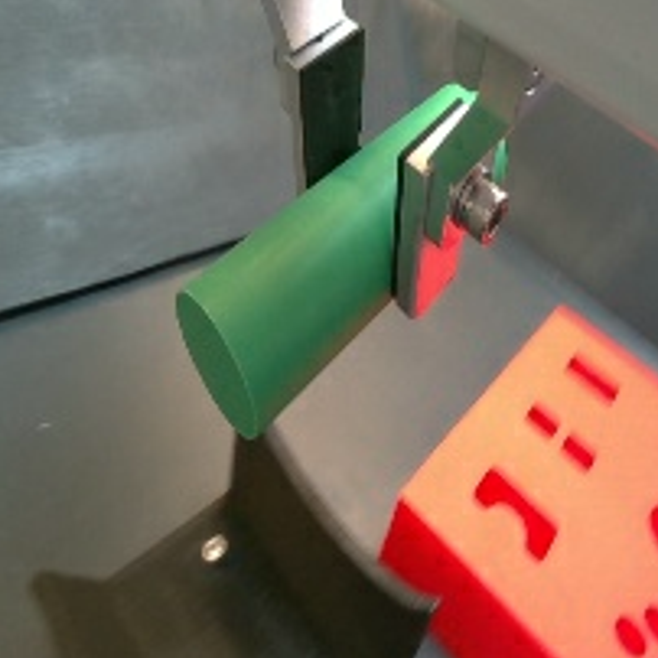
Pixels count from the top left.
[request] Find the depth of the surface at (633, 473).
[reply] About 30.0 centimeters.
[request] Find out if the surface at (40, 288) is farther than 20 centimeters from the camera
[reply] yes
[request] Let me know the depth of the surface at (1, 271).
[reply] Somewhere near 33.4 centimeters.
